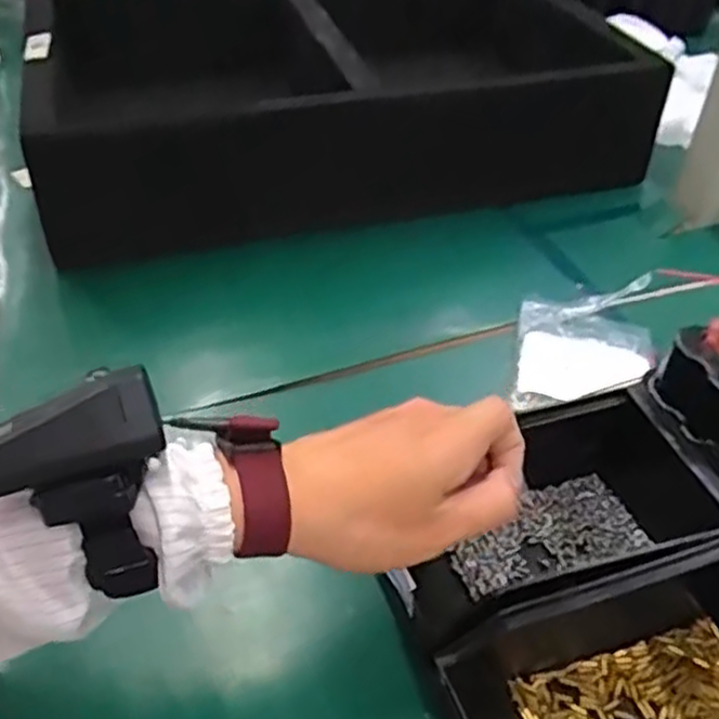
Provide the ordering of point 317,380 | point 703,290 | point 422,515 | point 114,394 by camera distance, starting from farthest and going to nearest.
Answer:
1. point 703,290
2. point 317,380
3. point 422,515
4. point 114,394

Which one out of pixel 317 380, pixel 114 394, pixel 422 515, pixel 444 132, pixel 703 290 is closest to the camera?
pixel 114 394

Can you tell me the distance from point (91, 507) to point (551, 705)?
0.24 metres

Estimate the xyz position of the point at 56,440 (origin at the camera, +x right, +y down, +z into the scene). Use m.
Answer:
(-0.108, 0.029, 0.279)

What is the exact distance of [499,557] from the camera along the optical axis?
0.45 m

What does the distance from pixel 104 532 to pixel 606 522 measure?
300 mm

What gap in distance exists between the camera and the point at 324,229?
0.74 meters

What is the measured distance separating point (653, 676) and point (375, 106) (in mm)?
476

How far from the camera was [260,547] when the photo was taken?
320 millimetres

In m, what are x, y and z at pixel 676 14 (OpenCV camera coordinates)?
(0.391, -0.425, 0.999)

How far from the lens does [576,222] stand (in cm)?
72.2

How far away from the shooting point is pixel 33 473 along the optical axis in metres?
0.28

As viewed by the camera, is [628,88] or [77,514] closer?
[77,514]

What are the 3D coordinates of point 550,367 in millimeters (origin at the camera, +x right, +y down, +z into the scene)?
(136, 6, 567)

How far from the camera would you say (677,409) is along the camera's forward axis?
1.454ft

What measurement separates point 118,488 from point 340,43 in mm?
534

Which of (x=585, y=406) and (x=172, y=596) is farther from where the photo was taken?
(x=585, y=406)

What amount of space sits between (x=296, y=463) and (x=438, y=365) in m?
0.27

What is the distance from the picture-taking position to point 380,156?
70.2cm

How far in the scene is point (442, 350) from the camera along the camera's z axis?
0.59m

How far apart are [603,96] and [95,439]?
1.933ft

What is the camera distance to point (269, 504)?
31.6 cm

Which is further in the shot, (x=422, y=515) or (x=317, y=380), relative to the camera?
(x=317, y=380)
